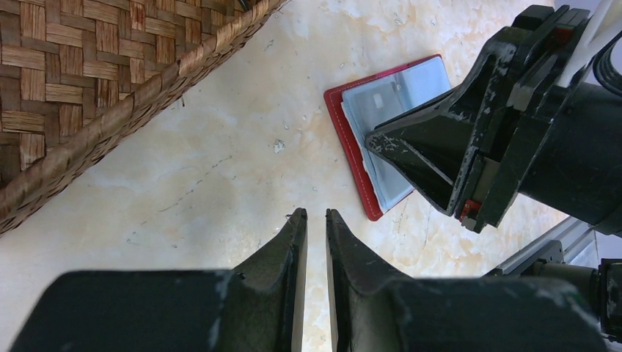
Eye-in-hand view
[request] How far do I shift left or right to line up with the wicker basket located at (104, 58), in cm?
[reply] left by 9.9 centimeters
[request] Approach-axis distance from fingertips to the wicker basket located at (104, 58), please. In cm, please.
[reply] 5.4 centimeters
